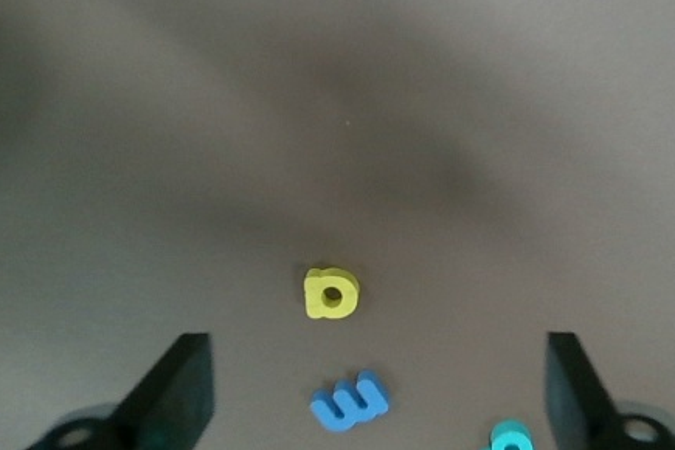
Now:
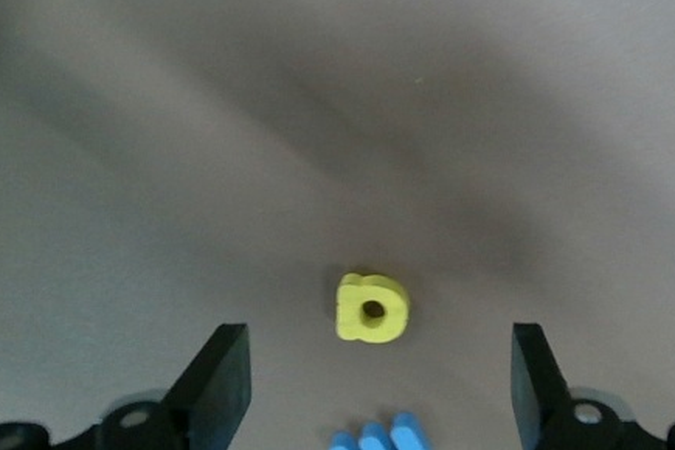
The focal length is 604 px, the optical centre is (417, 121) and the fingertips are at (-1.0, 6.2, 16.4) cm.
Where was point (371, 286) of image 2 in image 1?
[329, 276]
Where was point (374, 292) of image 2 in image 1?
[332, 281]
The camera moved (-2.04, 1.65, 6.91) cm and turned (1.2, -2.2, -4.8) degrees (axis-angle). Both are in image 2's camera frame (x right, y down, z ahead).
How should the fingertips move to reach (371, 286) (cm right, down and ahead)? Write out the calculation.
Match in image 1: (329, 276)
Lens distortion: small
With the camera's turn undone = (329, 276) rotated by (-1.2, 2.2, 4.8) degrees = (339, 282)
Parallax in x = 339 - 371 = -32 px
Pixels from centre = 339 - 417 = -78 px
Depth = (focal length * move right - pixels from centre * move ahead) / parallax = (604 * (-2.04) - (-78) * 6.91) / (-32) = (-1232.16 - (-538.98)) / (-32) = -693.18 / (-32) = 21.7 cm
Right of the camera = (x - centre x) * depth / focal length = (371 - 417) * 21.7 / 604 = -1.7 cm
Down from the camera = (y - centre y) * depth / focal length = (286 - 121) * 21.7 / 604 = 5.9 cm
From the fingertips = (right, down, depth) - fingertips = (-1.7, 5.9, 21.7) - (-1.0, 6.2, 16.4) = (-0.7, -0.3, 5.3) cm
If I closed now, would that point be between the fingertips? no
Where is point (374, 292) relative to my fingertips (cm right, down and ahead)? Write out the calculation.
Match in image 1: (332, 281)
Lens distortion: small
With the camera's turn undone = (332, 281) rotated by (-1.2, 2.2, 4.8) degrees = (341, 287)
Parallax in x = 341 - 374 = -33 px
Pixels from centre = 341 - 417 = -76 px
Depth = (focal length * move right - pixels from centre * move ahead) / parallax = (604 * (-2.04) - (-76) * 6.91) / (-33) = (-1232.16 - (-525.16)) / (-33) = -707 / (-33) = 21.4 cm
Right of the camera = (x - centre x) * depth / focal length = (374 - 417) * 21.4 / 604 = -1.5 cm
Down from the camera = (y - centre y) * depth / focal length = (292 - 121) * 21.4 / 604 = 6.1 cm
From the fingertips = (right, down, depth) - fingertips = (-1.5, 6.1, 21.4) - (-1.0, 6.2, 16.4) = (-0.5, -0.1, 5.0) cm
If I closed now, would that point be between the fingertips? no
